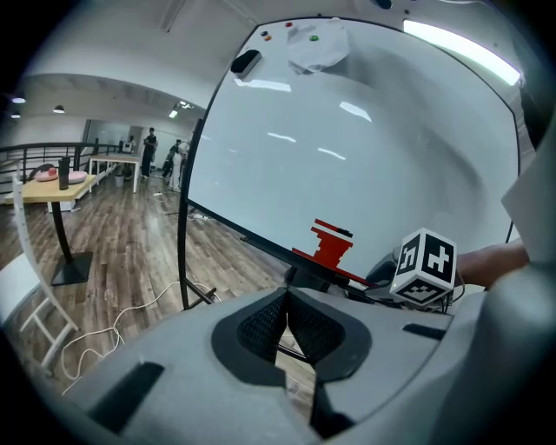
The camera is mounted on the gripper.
Query: Depth-wise, which is further back, point (222, 222) or point (397, 162)?
(A) point (397, 162)
(B) point (222, 222)
Result: B
Query: Depth-wise, which is further back, point (307, 170) or point (228, 115)?
(A) point (228, 115)
(B) point (307, 170)
Result: A
Query: Depth-wise, which is further back, point (182, 248) or point (355, 241)?
(A) point (355, 241)
(B) point (182, 248)
Result: B
Query: From this vantage point, how far off is point (177, 167)?
(A) 1.331 m
(B) 2.688 m
(C) 0.937 m
(D) 1.892 m
Result: B
